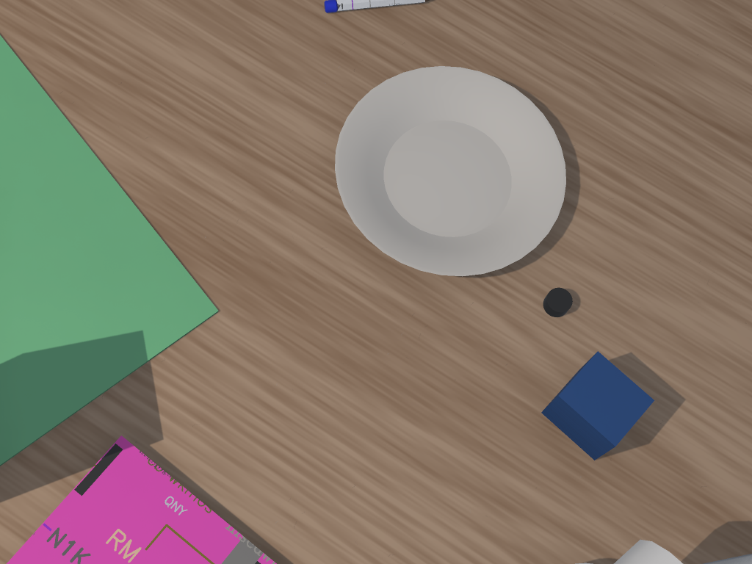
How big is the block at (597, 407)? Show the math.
Physical span ≈ 6.0 cm
Edge pixels: (570, 438), (626, 375)
Span in pixels = sqrt((626 - 570)^2 + (438 - 375)^2) = 84 px
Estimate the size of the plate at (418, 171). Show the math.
Physical span ≈ 17.2 cm
Edge pixels: (335, 171), (565, 171)
Span in pixels = 565 - 335 = 230 px
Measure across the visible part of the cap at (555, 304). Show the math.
Physical span ≈ 2.2 cm
Edge pixels: (547, 313), (568, 292)
Span in pixels = sqrt((568 - 547)^2 + (313 - 292)^2) = 30 px
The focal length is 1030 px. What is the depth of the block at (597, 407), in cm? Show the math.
Distance = focal length * physical span / span in pixels = 1030 * 6.0 / 84 = 73.6 cm
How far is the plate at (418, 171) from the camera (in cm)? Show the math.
Distance = focal length * physical span / span in pixels = 1030 * 17.2 / 230 = 77.0 cm
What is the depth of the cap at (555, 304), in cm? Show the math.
Distance = focal length * physical span / span in pixels = 1030 * 2.2 / 30 = 75.5 cm
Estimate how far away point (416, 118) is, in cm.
79.1
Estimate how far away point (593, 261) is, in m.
0.768
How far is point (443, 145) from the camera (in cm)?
78.7
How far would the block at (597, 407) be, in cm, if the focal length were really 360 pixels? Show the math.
Distance = focal length * physical span / span in pixels = 360 * 6.0 / 84 = 25.7 cm
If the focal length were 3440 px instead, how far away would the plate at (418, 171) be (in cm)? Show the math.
Distance = focal length * physical span / span in pixels = 3440 * 17.2 / 230 = 257.3 cm
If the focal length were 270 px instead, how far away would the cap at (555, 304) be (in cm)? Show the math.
Distance = focal length * physical span / span in pixels = 270 * 2.2 / 30 = 19.8 cm
